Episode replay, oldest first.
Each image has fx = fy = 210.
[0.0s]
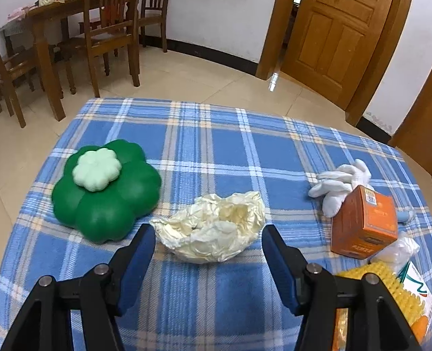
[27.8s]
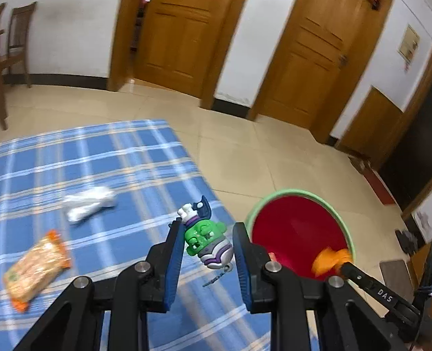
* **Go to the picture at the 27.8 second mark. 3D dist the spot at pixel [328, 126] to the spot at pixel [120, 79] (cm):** 218.4
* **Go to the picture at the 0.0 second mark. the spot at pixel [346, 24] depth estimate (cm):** 115.5
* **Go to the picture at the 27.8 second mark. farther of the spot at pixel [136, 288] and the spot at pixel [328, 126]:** spot at pixel [328, 126]
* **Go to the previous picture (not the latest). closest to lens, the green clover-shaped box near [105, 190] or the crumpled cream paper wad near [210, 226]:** crumpled cream paper wad
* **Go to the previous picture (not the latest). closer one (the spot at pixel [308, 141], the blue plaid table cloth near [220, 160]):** blue plaid table cloth near [220, 160]
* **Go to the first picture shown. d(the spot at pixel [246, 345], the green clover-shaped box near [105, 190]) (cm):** 14.8
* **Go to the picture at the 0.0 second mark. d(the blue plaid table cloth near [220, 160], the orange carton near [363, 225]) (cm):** 14.4
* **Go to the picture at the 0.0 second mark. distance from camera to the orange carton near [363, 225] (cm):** 12.4
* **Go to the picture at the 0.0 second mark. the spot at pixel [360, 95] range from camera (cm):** 132.9
